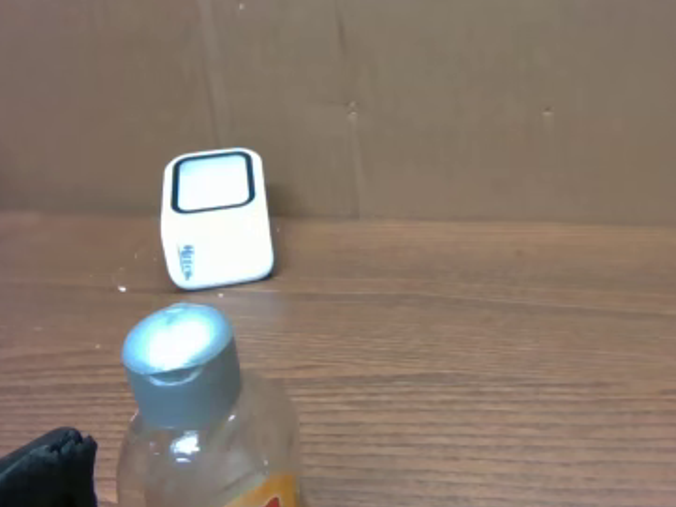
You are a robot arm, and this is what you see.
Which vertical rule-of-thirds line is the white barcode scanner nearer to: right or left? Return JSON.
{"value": "left"}
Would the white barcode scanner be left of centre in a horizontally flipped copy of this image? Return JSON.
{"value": "no"}
